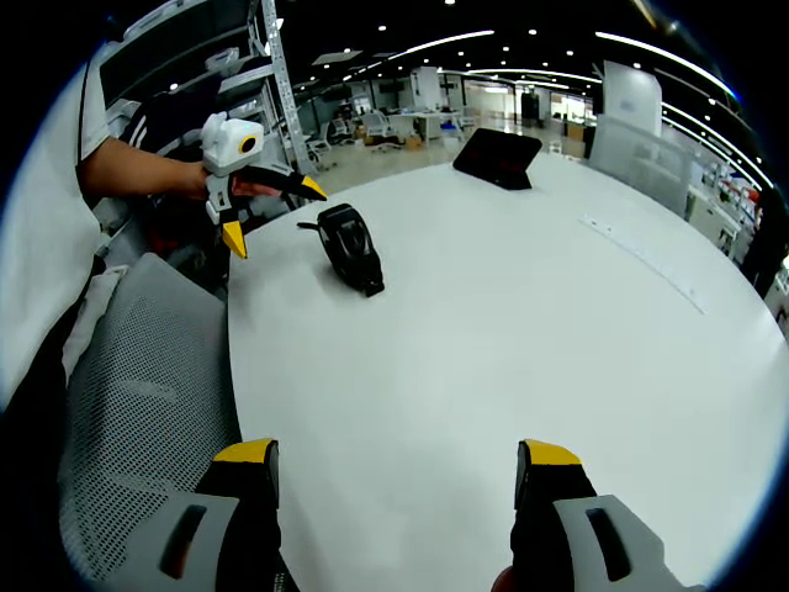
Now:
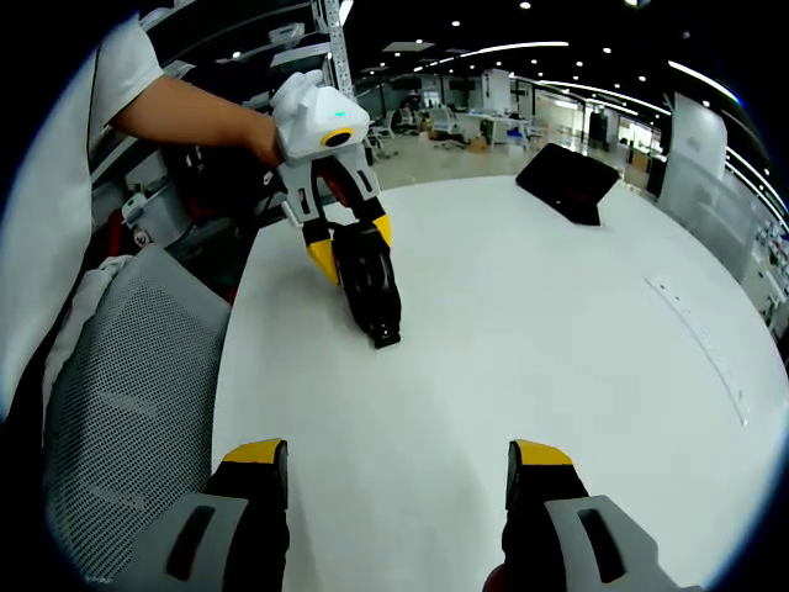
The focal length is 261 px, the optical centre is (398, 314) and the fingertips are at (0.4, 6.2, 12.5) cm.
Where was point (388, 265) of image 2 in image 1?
[367, 233]
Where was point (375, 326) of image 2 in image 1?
[364, 281]
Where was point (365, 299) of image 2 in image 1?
[352, 261]
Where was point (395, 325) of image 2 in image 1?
[379, 277]
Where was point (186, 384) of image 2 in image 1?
[200, 367]
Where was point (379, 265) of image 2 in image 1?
[361, 232]
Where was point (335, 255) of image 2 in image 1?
[323, 232]
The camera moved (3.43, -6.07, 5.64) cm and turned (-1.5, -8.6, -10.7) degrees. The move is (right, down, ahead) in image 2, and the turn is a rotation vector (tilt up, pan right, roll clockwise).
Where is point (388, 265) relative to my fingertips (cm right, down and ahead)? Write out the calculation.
Same point in image 1: (367, 233)
Lens distortion: too large to triangulate
Depth: about 22.2 cm
Right of the camera = (x - centre x) * depth / focal length = (388 - 398) * 22.2 / 261 = -0.9 cm
Down from the camera = (y - centre y) * depth / focal length = (265 - 314) * 22.2 / 261 = -4.2 cm
From the fingertips = (right, down, depth) - fingertips = (-0.9, -4.2, 22.2) - (0.4, 6.2, 12.5) = (-1.3, -10.4, 9.7) cm
Between the fingers? no
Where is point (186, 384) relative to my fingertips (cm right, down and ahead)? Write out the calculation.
Same point in image 1: (200, 367)
Lens distortion: too large to triangulate
Depth: about 20.5 cm
Right of the camera: about -22.7 cm
Down from the camera: about 7.5 cm
From the fingertips = (right, down, depth) - fingertips = (-22.7, 7.5, 20.5) - (0.4, 6.2, 12.5) = (-23.1, 1.3, 8.0) cm
Between the fingers? no
